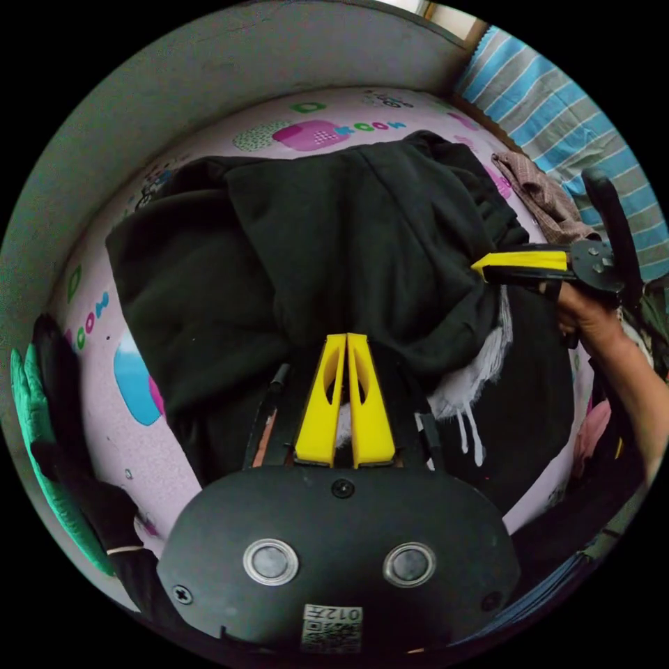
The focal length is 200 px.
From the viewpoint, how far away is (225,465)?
0.570 feet

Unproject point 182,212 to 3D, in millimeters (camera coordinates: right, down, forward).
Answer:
(-175, -145, 153)

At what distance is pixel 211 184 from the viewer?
162mm

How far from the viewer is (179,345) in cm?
16.1

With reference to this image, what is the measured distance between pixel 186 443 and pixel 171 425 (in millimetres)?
26

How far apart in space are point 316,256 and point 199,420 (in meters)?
0.206

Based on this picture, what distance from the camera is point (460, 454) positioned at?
20.5cm

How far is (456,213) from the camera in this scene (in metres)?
0.195

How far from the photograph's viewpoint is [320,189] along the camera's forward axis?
0.162 meters

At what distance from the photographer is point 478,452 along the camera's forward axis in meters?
0.207

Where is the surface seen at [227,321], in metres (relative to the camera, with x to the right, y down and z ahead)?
(-0.105, -0.018, 0.172)

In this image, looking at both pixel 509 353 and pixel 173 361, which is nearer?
pixel 173 361

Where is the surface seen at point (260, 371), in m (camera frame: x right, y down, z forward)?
(-0.074, 0.031, 0.181)

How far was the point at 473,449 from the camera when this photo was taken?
20.7cm

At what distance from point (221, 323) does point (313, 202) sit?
0.147 metres

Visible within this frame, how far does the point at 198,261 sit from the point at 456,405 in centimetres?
33.9

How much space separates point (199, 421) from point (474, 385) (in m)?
0.335

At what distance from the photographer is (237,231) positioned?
17.5cm

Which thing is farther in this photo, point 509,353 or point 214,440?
point 509,353

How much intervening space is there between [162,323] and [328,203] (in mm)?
209
